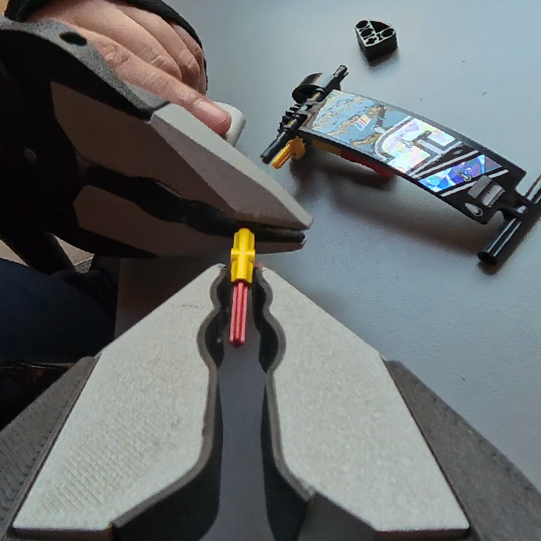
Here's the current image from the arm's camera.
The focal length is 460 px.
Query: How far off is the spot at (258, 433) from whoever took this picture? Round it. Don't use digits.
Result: Sixteen centimetres.
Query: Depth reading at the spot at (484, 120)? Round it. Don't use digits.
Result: Twenty centimetres.
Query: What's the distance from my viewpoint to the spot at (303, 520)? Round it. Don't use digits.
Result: Seven centimetres.
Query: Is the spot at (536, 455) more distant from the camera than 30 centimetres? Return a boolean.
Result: False
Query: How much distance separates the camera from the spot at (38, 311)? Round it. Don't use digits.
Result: Twenty-eight centimetres.
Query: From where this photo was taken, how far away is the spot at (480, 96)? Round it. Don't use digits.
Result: Twenty-one centimetres.
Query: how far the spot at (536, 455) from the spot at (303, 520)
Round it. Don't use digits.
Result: Ten centimetres.
